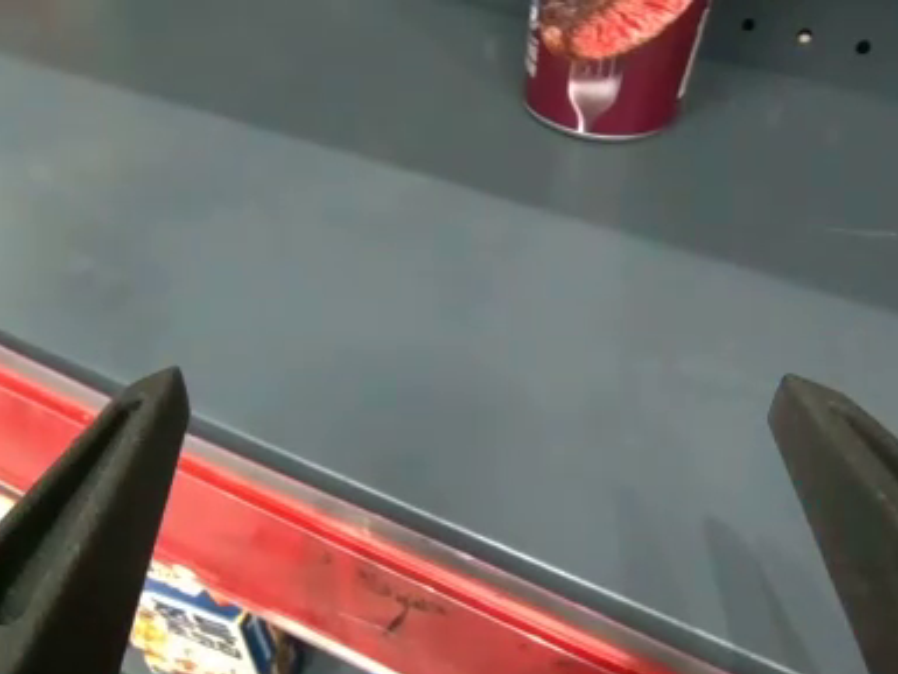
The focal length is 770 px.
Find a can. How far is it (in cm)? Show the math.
Pixel: (612, 47)
Edges: (528, 69), (689, 69)
Span in pixels = 689 − 528 = 161 px
Real span ≈ 5.8 cm
Depth = focal length × real span ÷ span in pixels = 770 × 5.8 ÷ 161 = 27.7 cm
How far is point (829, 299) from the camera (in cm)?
22.4
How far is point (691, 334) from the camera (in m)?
0.213
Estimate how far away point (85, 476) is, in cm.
9.7
